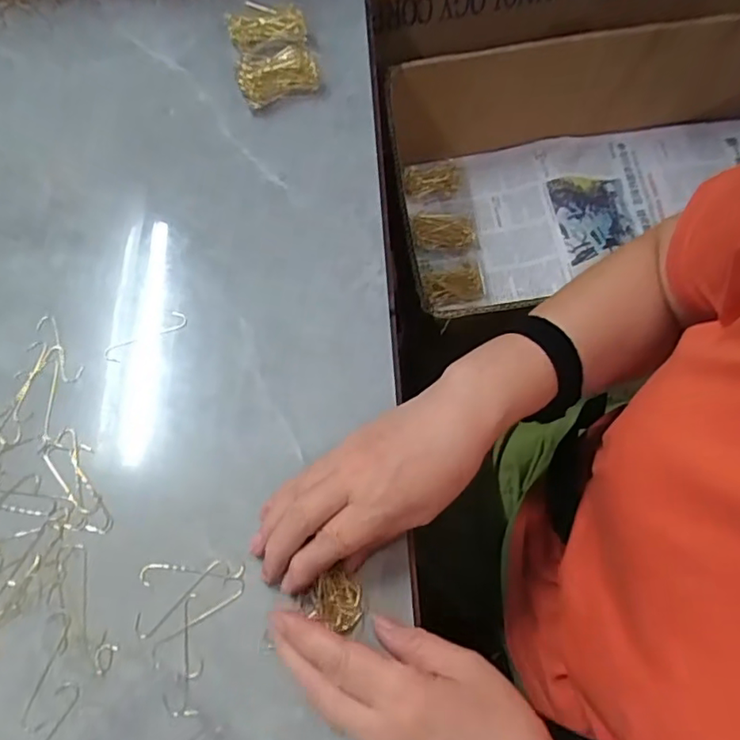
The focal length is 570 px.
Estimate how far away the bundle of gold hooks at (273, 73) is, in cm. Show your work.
Edge pixels: (238, 86), (317, 62)
True span ≈ 7.4 cm
Apparent span = √((317 - 238)² + (86 - 62)²) = 83 px
Distance = focal length × true span / apparent span = 570 × 7.4 / 83 = 50.8 cm
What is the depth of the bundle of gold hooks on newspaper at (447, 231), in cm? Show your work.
Edge pixels: (411, 231), (475, 231)
True span ≈ 7.8 cm
Apparent span = 475 - 411 = 64 px
Distance = focal length × true span / apparent span = 570 × 7.8 / 64 = 69.5 cm
